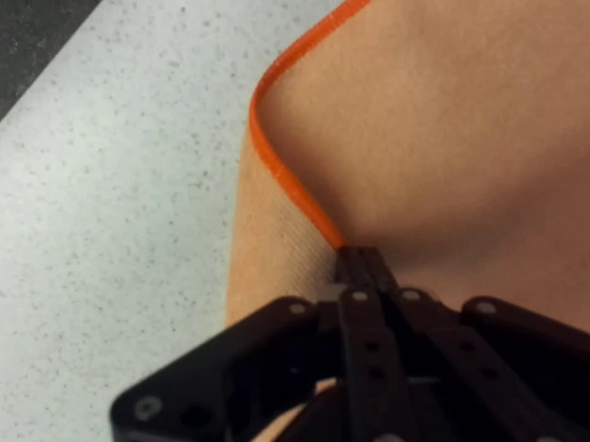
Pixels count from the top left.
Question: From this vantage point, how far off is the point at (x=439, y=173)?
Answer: about 178 mm

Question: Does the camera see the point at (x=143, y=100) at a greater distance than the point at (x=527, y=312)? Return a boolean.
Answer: true

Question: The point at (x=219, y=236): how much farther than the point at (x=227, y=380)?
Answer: about 92 mm

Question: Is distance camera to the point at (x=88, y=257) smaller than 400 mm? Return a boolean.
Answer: true

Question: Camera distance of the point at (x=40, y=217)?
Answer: about 183 mm

